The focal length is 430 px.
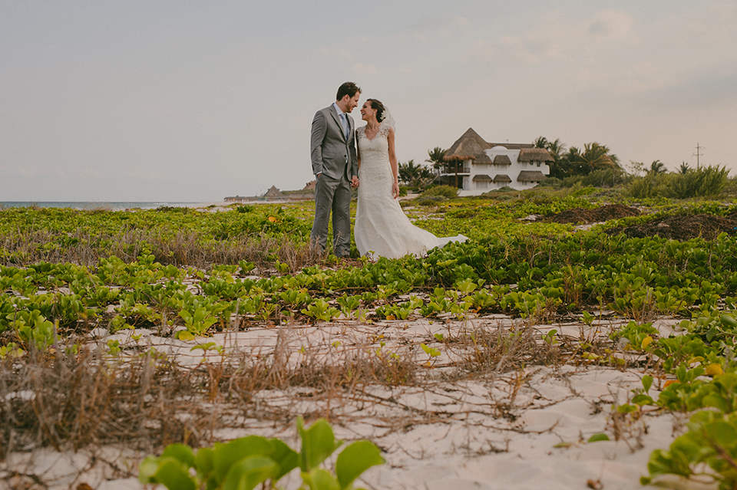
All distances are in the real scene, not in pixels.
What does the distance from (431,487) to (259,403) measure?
788 millimetres

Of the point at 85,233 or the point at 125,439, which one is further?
the point at 85,233

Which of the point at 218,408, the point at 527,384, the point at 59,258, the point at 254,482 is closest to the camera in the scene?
the point at 254,482

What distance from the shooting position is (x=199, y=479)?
119cm

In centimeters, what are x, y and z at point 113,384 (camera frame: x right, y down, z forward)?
(-102, 56, 172)

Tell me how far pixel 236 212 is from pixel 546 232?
9.99 m

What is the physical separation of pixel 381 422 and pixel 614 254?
4.30 m

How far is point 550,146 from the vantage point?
62.3 m

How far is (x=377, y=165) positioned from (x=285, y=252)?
7.17 feet

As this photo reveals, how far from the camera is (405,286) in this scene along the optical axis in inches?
173

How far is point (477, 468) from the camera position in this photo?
147cm

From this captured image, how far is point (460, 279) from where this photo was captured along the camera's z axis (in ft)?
14.9

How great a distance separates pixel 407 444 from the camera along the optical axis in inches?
64.2

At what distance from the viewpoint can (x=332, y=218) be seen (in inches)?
283

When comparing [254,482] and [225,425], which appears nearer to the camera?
[254,482]

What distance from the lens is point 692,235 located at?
22.4 ft

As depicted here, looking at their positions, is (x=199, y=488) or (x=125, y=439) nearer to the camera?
(x=199, y=488)

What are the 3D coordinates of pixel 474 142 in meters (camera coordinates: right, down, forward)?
(14.12, -13.67, 57.12)

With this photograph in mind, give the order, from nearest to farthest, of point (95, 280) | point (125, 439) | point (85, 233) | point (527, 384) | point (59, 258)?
point (125, 439) → point (527, 384) → point (95, 280) → point (59, 258) → point (85, 233)

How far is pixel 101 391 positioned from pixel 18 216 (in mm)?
13092

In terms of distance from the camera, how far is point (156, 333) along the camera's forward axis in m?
3.05

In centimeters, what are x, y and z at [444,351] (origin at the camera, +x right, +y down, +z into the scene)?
(47, 66, 266)

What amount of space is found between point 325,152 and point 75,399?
5551 mm
